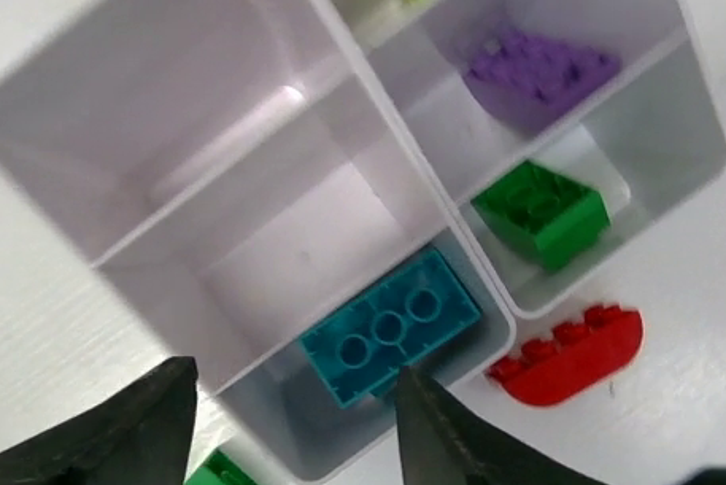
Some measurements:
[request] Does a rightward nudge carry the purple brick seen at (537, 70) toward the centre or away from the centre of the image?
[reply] away from the centre
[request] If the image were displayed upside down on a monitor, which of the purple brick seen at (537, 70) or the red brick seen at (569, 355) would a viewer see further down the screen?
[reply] the purple brick
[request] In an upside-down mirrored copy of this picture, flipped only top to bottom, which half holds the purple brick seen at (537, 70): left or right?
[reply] right
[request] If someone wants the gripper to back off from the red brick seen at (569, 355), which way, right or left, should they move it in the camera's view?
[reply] left
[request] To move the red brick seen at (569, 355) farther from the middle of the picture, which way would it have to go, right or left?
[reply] right
